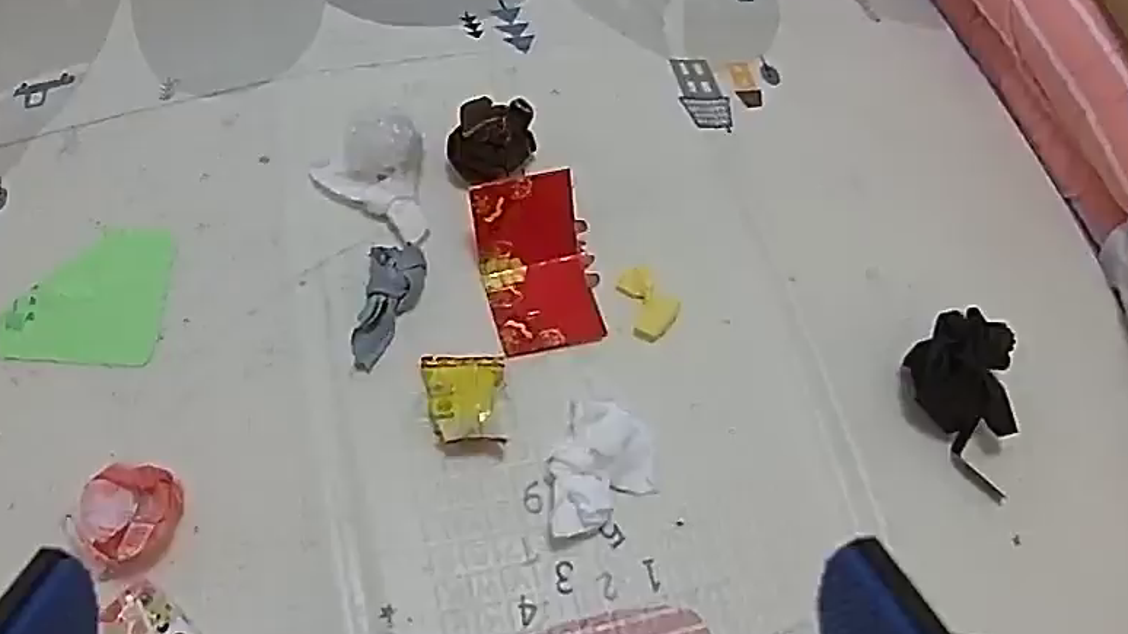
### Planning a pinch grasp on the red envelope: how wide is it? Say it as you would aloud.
Ninety-five millimetres.

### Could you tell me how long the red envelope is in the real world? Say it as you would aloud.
One hundred forty-five millimetres.

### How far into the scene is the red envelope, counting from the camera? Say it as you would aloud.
Seven hundred sixty-one millimetres.

